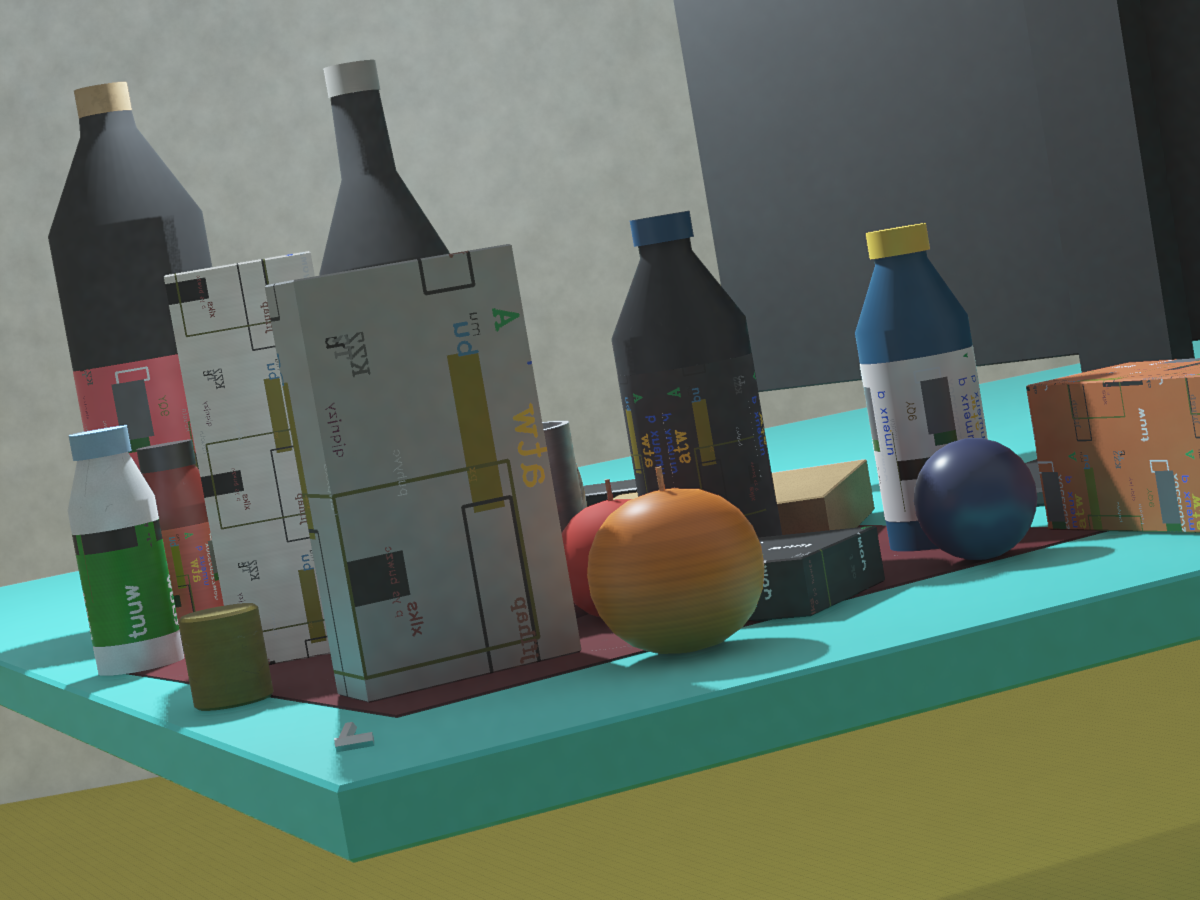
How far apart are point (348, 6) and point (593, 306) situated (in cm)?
66.4

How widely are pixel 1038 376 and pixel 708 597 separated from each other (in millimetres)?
1266

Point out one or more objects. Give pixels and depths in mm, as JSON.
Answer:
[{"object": "ball", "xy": [975, 499], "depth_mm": 1202}, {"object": "bottle", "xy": [913, 373], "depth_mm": 1287}]

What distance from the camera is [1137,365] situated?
1.291m

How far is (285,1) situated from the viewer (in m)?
4.537

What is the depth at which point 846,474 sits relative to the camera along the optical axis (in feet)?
4.692

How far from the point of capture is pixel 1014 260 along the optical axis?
4.845 feet

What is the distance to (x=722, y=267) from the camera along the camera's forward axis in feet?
5.274

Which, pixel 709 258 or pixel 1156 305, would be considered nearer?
pixel 1156 305

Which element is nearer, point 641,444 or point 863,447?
point 641,444

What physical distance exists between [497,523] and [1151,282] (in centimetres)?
43.7

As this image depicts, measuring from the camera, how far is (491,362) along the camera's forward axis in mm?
1141

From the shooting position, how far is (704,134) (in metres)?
1.599

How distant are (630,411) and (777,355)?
31.8 centimetres

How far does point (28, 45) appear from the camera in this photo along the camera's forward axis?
4526 millimetres

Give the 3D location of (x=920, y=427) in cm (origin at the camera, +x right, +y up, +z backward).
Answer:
(15.6, 1.1, -128.9)

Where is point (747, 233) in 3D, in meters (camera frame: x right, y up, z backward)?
(0.089, 0.130, -1.591)

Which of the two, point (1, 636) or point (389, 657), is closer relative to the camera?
point (389, 657)
